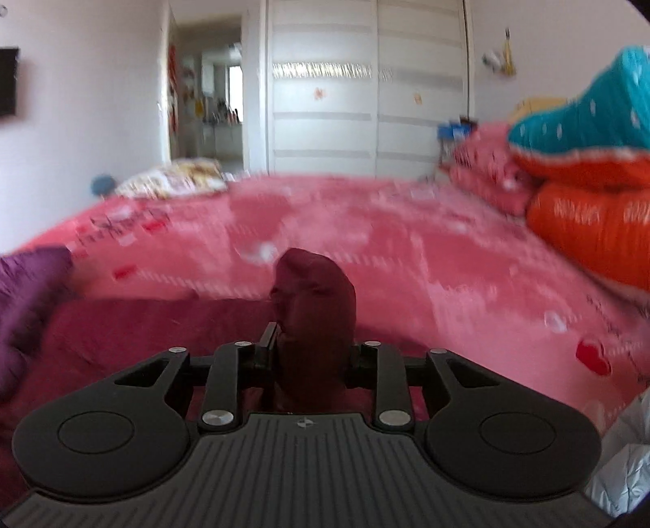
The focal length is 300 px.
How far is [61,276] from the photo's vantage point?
288mm

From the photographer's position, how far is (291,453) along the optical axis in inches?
1.90

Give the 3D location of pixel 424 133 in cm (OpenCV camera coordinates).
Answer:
(73.0, -91.4, 184.2)

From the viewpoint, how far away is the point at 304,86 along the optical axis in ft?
5.788

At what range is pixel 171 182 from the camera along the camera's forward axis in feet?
2.565

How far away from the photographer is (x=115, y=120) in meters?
1.696

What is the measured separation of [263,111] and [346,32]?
2.660 ft

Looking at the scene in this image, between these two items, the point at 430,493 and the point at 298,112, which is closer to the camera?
the point at 430,493

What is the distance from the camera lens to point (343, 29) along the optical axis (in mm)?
1560

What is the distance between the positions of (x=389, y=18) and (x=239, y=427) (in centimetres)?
229.4

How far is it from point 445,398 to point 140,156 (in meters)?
2.685

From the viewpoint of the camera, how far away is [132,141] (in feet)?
6.366

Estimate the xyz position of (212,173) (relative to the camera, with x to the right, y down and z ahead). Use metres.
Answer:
(-0.318, -0.282, 0.842)

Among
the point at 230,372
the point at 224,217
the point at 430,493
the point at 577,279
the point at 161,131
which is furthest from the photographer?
the point at 161,131

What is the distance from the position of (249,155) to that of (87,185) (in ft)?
4.162

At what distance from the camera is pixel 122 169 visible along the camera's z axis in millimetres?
1888

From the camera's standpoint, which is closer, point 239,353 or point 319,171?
point 239,353

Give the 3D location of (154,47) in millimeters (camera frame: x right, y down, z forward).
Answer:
(-1456, -1963, 1882)

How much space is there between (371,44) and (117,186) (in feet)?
6.810

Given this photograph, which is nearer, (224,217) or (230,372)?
(230,372)

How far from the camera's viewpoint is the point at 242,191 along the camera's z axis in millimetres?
847

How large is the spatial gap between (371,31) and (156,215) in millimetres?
1863

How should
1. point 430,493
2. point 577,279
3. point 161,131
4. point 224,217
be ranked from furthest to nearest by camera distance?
point 161,131
point 224,217
point 577,279
point 430,493
